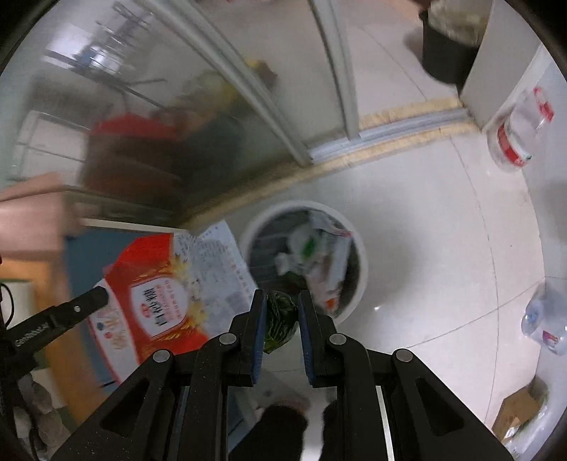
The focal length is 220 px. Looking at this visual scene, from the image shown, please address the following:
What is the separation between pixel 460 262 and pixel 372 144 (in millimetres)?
415

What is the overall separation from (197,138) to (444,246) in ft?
2.107

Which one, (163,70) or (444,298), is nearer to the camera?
(163,70)

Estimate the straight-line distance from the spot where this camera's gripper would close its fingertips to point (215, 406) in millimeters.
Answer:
86

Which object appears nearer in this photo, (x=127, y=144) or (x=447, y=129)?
(x=127, y=144)

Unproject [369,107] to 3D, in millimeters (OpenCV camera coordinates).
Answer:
(224, -340, 455)

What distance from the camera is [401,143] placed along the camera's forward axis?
1.693ft

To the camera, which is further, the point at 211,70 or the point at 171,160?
the point at 171,160

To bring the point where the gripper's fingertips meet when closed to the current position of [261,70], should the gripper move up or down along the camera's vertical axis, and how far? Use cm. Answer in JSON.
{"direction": "up", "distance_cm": 30.1}

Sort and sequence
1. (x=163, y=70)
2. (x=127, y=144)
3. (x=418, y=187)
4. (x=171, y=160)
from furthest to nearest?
(x=418, y=187) > (x=171, y=160) > (x=127, y=144) > (x=163, y=70)

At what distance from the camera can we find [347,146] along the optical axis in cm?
55.9

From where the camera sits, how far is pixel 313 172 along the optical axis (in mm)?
610

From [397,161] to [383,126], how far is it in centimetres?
11.5

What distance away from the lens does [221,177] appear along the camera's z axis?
0.570m

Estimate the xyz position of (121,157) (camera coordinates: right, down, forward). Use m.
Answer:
(-0.317, -0.167, 0.330)

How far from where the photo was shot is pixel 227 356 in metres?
0.071

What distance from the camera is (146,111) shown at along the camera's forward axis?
255 millimetres

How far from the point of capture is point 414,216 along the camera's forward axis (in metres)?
0.506

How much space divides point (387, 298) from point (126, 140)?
692 millimetres

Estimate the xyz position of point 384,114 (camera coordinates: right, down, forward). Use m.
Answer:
(0.312, -0.382, 0.532)

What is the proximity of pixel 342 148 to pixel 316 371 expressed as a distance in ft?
1.986

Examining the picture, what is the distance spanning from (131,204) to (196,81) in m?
0.441

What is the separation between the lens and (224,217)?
717mm

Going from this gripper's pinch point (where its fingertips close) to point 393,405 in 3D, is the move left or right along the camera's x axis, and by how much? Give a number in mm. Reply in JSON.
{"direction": "right", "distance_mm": 37}

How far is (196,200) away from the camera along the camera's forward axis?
0.665 meters

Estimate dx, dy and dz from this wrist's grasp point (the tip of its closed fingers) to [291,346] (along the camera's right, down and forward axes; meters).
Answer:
(0.029, 0.280, 0.482)

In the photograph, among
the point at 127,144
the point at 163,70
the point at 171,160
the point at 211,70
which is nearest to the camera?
the point at 163,70
